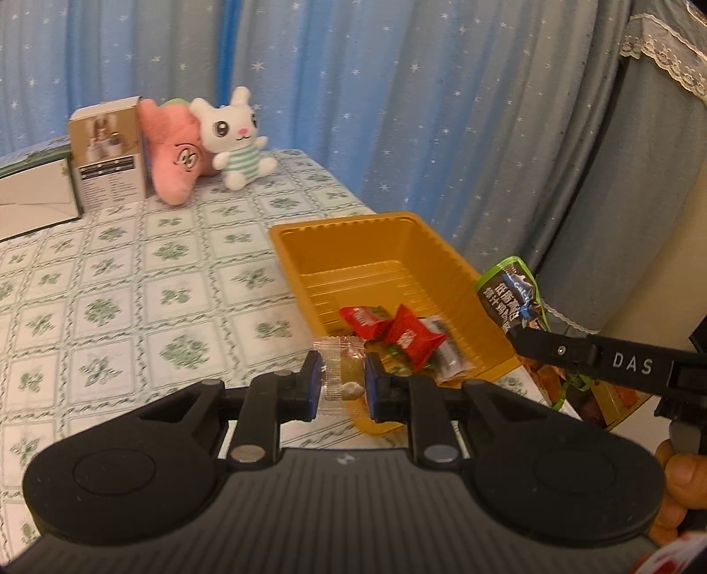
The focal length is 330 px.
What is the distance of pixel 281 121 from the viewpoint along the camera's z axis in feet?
2.42

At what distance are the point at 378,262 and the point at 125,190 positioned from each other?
0.47m

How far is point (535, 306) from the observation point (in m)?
0.20

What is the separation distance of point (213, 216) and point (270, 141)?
357 mm

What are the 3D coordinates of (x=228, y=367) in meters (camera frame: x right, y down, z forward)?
(-0.116, 0.087, 0.306)

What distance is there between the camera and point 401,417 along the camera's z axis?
0.304 ft

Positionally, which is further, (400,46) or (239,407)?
(400,46)

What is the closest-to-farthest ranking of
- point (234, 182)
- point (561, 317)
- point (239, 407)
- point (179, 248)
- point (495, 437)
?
1. point (495, 437)
2. point (239, 407)
3. point (179, 248)
4. point (234, 182)
5. point (561, 317)

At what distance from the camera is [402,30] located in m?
0.67

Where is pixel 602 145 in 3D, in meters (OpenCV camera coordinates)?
(0.870, -0.455, 0.793)

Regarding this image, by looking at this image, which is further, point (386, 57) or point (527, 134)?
point (527, 134)

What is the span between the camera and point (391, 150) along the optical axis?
0.90 m

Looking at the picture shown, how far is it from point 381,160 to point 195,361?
79.5 cm

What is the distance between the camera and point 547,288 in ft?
3.64

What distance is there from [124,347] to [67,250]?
25.1 cm

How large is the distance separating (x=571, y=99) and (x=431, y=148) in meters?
0.53

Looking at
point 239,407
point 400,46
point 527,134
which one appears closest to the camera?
point 239,407

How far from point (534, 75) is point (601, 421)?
1.33m

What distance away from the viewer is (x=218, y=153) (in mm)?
535

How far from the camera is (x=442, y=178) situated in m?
1.03

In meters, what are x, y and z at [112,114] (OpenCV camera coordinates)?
(-0.388, -0.276, 0.397)

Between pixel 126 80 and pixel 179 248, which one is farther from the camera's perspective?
pixel 126 80

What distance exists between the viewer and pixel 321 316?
0.38m
